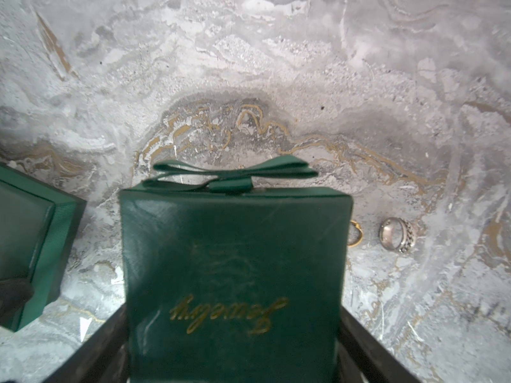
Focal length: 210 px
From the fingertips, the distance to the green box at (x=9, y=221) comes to 0.150 m.
